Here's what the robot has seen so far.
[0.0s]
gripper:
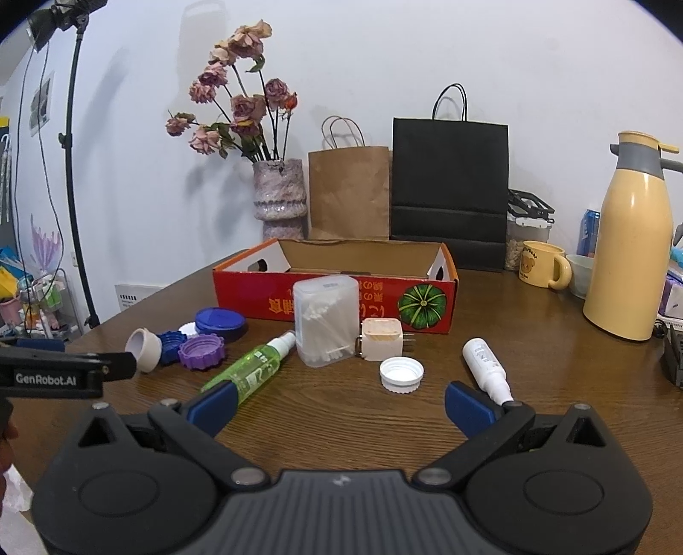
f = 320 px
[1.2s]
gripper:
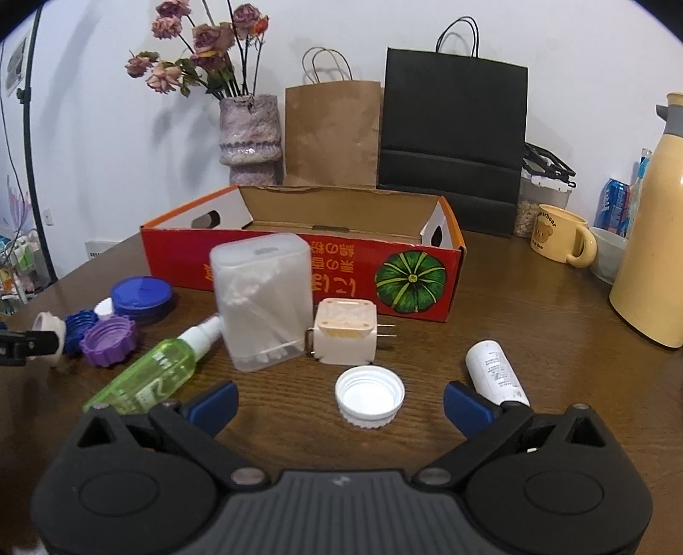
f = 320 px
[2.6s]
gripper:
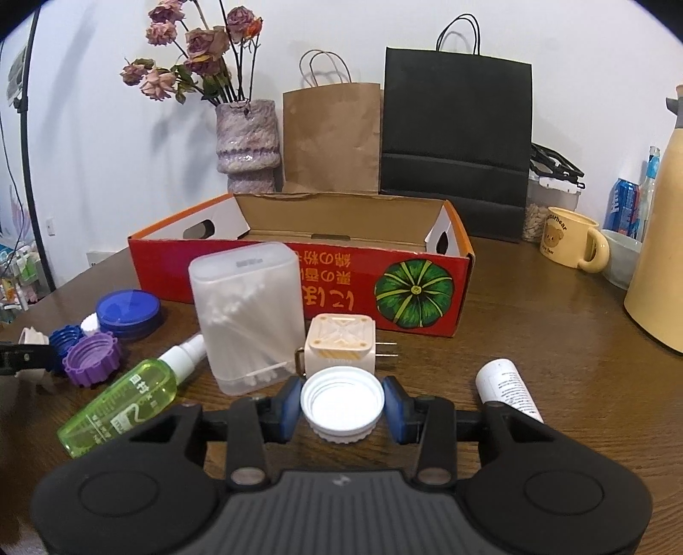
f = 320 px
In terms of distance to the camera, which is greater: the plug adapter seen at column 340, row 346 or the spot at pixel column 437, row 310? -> The spot at pixel column 437, row 310
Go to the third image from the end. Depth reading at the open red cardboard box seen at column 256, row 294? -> About 41.5 centimetres
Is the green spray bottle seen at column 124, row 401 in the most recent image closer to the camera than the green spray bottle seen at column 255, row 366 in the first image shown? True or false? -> True
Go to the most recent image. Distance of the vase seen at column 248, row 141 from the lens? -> About 52.1 centimetres
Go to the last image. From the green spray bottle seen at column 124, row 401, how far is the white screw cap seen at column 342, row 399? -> About 12.6 centimetres
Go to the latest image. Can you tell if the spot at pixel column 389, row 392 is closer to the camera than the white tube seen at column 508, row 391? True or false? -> True
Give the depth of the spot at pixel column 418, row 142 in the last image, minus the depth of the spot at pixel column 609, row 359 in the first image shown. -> 16.2 centimetres
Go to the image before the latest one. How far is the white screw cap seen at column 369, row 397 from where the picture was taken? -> About 17.8 centimetres
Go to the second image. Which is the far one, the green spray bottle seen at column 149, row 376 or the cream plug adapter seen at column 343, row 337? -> The cream plug adapter
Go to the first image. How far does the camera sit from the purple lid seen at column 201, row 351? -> About 31.9 centimetres
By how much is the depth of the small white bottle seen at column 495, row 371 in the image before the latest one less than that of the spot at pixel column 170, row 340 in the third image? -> 5.9 centimetres
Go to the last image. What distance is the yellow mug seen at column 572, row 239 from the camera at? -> About 37.9 centimetres
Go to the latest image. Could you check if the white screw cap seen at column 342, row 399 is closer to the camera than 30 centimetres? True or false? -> True
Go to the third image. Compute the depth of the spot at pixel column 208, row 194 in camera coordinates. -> About 73.1 centimetres
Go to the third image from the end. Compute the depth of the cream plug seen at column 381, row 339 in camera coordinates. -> About 32.1 centimetres
